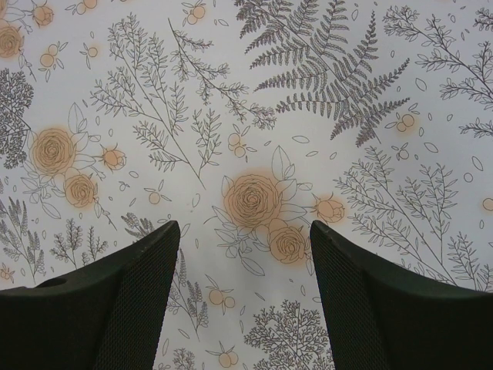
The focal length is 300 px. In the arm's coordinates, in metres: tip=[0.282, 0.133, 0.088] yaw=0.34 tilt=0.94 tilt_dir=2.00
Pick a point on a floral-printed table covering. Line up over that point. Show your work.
Floral-printed table covering: at (245, 121)
Going straight down, the gripper lands at: (257, 220)
Gap right in the image ≈ -0.010 m
Gap up in the image ≈ 0.075 m
Image right, in the arm's axes = (cos(yaw), sin(yaw)) = (cos(0.34), sin(0.34)) = (0.943, 0.333)
Image up, in the arm's axes = (-sin(yaw), cos(yaw)) = (-0.333, 0.943)
Move = gap right × image right + gap up × image up = -0.010 × (0.943, 0.333) + 0.075 × (-0.333, 0.943) = (-0.034, 0.067) m
Target = tip + move = (0.282, 0.133) + (-0.034, 0.067) = (0.248, 0.200) m
Length of the move = √((-0.034)² + 0.067²) = 0.075 m
Lined up already (within 0.02 m)? 0.075 ≥ 0.02, so no
